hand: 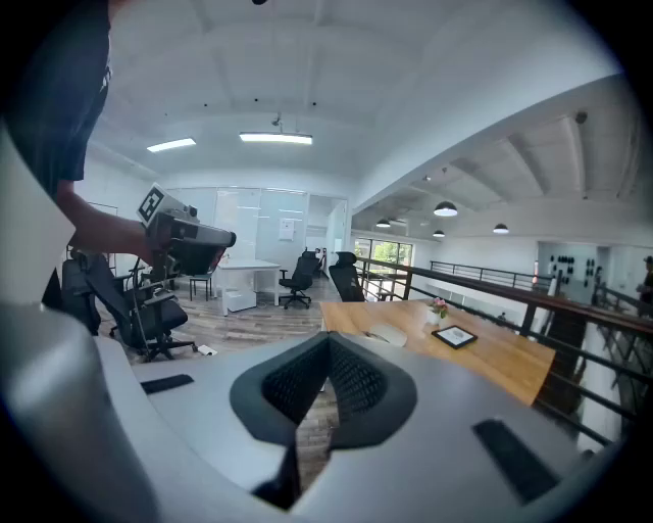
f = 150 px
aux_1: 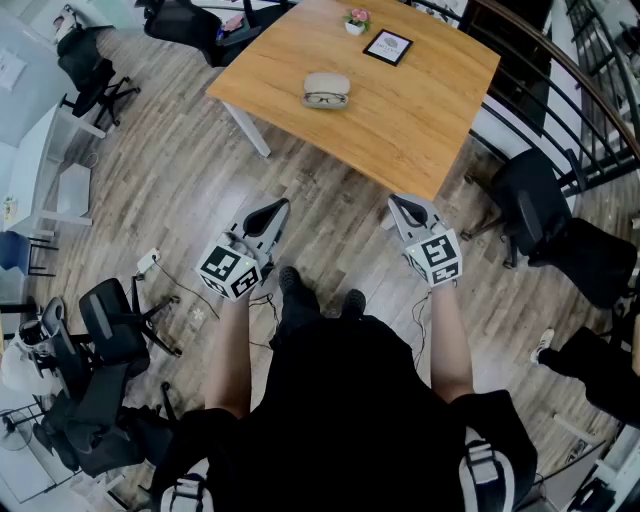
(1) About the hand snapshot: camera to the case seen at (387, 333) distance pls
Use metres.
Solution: 0.61
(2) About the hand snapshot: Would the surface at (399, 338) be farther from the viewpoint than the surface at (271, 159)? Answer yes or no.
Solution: No
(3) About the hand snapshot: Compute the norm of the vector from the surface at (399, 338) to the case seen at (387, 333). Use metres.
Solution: 0.06
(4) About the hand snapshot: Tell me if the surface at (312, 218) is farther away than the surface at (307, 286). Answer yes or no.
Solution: Yes
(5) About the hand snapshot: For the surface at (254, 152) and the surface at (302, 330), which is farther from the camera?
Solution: surface at (254, 152)
